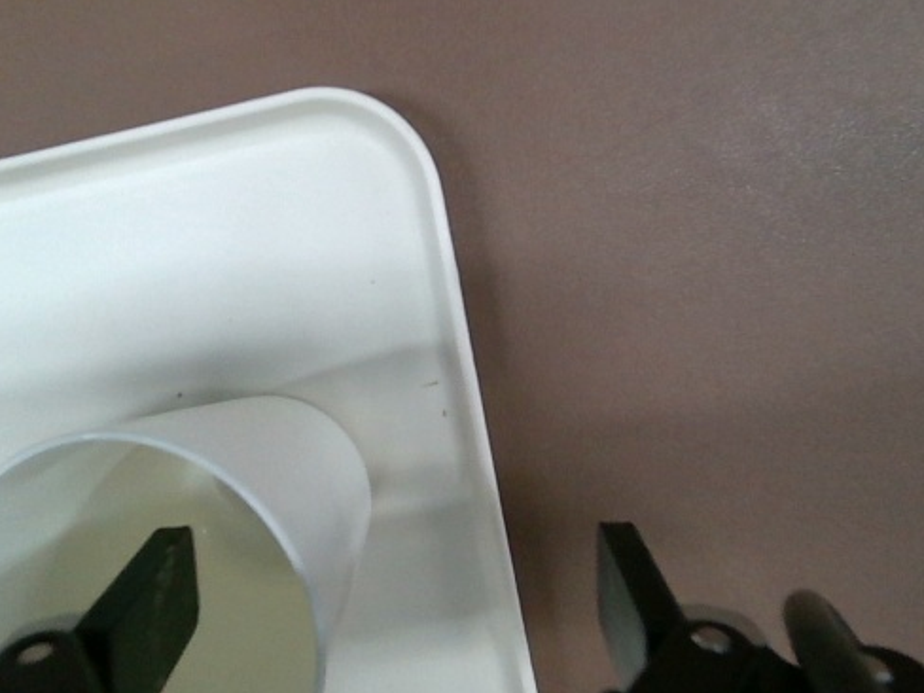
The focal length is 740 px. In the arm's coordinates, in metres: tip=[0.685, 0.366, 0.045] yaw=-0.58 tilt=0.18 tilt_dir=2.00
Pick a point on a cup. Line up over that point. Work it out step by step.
Cup: pixel (61, 527)
Where the gripper would land: (426, 484)
Gap right in the picture ≈ -0.077 m
Gap up in the picture ≈ 0.002 m
Picture right, in the arm's axes = (cos(yaw), sin(yaw)) = (cos(-0.58), sin(-0.58)) = (0.836, -0.548)
Picture up, in the arm's axes = (-sin(yaw), cos(yaw)) = (0.548, 0.836)
Move = gap right · picture right + gap up · picture up = -0.077 · (0.836, -0.548) + 0.002 · (0.548, 0.836) = (-0.063, 0.044) m
Target = tip + move = (0.685, 0.366) + (-0.063, 0.044) = (0.622, 0.410) m
Distance to move = √((-0.063)² + 0.044²) = 0.077 m
Lined up before moving (within 0.02 m)? 0.077 ≥ 0.02, so no
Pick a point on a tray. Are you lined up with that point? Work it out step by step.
Tray: pixel (213, 254)
Where the gripper would land: (426, 484)
Gap right in the picture ≈ -0.061 m
Gap up in the picture ≈ 0.065 m
Picture right, in the arm's axes = (cos(yaw), sin(yaw)) = (cos(-0.58), sin(-0.58)) = (0.836, -0.548)
Picture up, in the arm's axes = (-sin(yaw), cos(yaw)) = (0.548, 0.836)
Move = gap right · picture right + gap up · picture up = -0.061 · (0.836, -0.548) + 0.065 · (0.548, 0.836) = (-0.015, 0.088) m
Target = tip + move = (0.685, 0.366) + (-0.015, 0.088) = (0.670, 0.454) m
Distance to move = √((-0.015)² + 0.088²) = 0.089 m
Lined up (within 0.02 m)? 0.089 ≥ 0.02, so no
